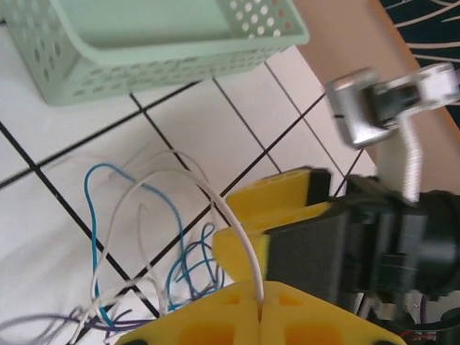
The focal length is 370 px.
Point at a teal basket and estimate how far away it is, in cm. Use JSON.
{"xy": [111, 19], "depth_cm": 31.9}
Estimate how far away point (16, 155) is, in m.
0.232
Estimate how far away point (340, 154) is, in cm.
49.8
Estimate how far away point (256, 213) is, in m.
0.254
